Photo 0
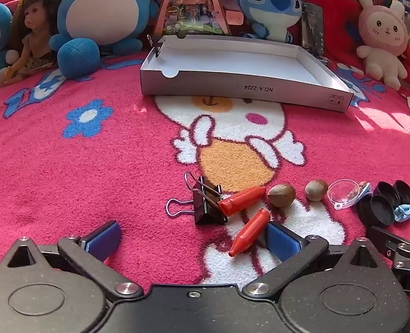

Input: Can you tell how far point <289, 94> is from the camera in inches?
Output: 10.5 in.
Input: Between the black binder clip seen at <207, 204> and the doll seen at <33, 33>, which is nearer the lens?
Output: The black binder clip.
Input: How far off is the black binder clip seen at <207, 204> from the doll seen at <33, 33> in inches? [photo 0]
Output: 21.1 in.
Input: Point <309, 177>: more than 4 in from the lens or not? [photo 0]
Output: Yes.
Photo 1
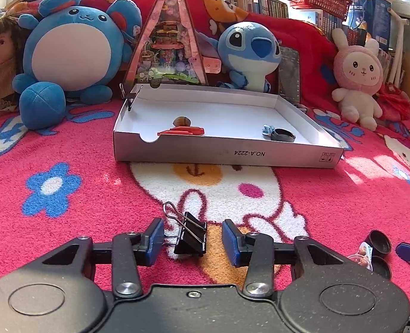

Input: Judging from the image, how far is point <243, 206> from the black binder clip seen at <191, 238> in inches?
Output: 2.8 in.
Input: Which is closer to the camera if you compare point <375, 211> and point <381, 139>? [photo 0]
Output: Point <375, 211>.
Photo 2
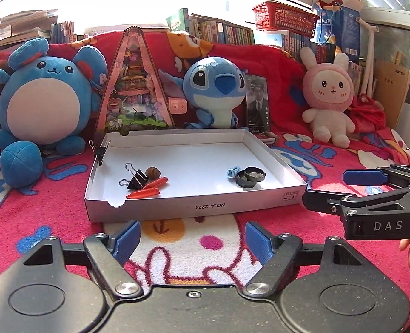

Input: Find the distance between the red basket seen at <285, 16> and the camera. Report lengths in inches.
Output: 21.6 in.
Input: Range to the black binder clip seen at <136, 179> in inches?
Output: 11.9 in.
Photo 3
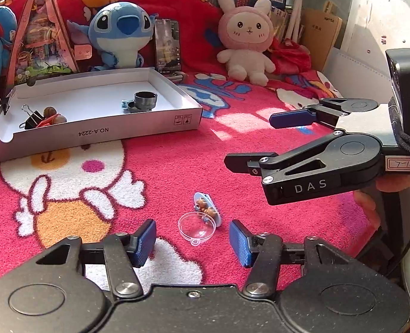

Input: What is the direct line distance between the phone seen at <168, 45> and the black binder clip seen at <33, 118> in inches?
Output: 16.1 in.
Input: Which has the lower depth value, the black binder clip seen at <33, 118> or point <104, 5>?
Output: The black binder clip seen at <33, 118>.
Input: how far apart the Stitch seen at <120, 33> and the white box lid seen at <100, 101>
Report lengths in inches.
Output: 6.4 in.
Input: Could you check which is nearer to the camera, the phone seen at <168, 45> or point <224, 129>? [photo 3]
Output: Point <224, 129>.
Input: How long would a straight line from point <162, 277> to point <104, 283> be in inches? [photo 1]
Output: 1.5 in.
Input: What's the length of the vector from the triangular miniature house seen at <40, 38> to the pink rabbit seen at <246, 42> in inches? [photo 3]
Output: 20.6 in.
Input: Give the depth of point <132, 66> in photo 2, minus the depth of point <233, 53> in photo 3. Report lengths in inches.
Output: -8.0 in.
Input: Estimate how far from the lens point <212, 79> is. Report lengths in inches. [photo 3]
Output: 21.4 in.
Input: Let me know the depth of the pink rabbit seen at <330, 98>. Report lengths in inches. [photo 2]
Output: 21.6 in.
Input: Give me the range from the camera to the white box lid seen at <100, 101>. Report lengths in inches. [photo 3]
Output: 13.5 in.
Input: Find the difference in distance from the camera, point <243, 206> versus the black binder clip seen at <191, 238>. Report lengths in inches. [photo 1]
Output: 2.1 in.
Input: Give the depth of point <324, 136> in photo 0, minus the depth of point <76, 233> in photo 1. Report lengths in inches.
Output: 3.7 in.
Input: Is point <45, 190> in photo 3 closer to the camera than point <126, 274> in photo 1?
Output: No.
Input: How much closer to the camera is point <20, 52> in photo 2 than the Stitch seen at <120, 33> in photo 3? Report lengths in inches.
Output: 4.6 in.
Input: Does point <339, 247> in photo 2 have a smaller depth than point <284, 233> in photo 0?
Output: Yes.
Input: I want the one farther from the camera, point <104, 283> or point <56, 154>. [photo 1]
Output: Point <56, 154>.
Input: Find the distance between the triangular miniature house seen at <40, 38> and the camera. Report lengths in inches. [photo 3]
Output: 11.6 in.
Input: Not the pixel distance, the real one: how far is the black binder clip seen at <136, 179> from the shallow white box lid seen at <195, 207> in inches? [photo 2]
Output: 3.9 in.
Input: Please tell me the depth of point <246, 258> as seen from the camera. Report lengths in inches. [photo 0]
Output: 5.3 in.
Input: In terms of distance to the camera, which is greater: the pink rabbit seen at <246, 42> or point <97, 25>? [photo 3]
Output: The pink rabbit seen at <246, 42>.
